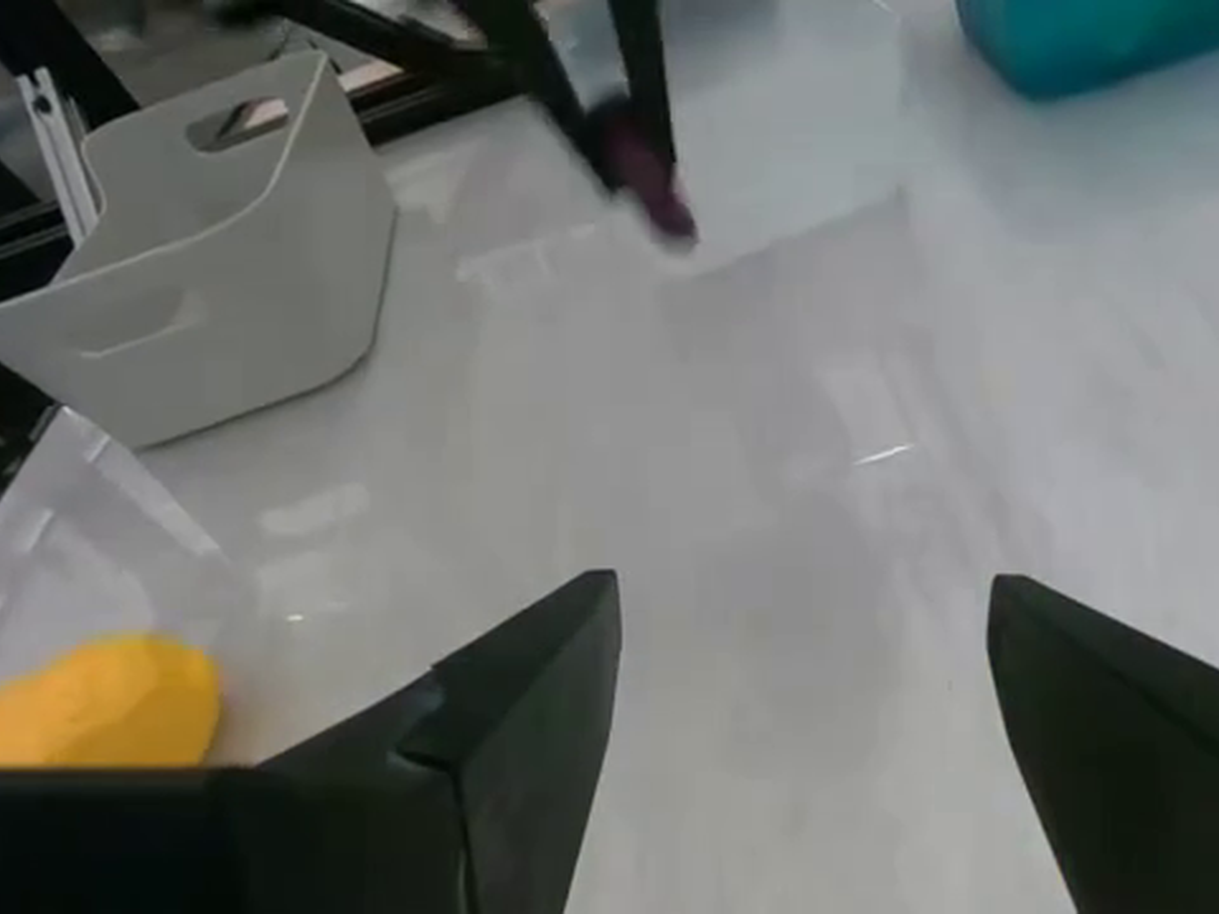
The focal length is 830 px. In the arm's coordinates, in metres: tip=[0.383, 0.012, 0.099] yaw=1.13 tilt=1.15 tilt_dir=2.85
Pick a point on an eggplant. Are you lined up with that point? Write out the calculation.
Eggplant: at (659, 189)
Going straight down, the gripper lands at: (930, 854)
Gap right in the picture ~ -0.031 m
Gap up in the picture ~ 0.132 m
Picture right, in the arm's axes = (cos(yaw), sin(yaw)) = (cos(1.13), sin(1.13)) = (0.427, 0.904)
Picture up, in the arm's axes = (-sin(yaw), cos(yaw)) = (-0.904, 0.427)
Move = gap right * picture right + gap up * picture up = -0.031 * (0.427, 0.904) + 0.132 * (-0.904, 0.427) = (-0.133, 0.028) m
New position = tip + move = (0.383, 0.012) + (-0.133, 0.028) = (0.250, 0.040) m
Distance to move = sqrt((-0.133)**2 + 0.028**2) = 0.136 m
Lined up (within 0.02 m)? 0.136 >= 0.02, so no
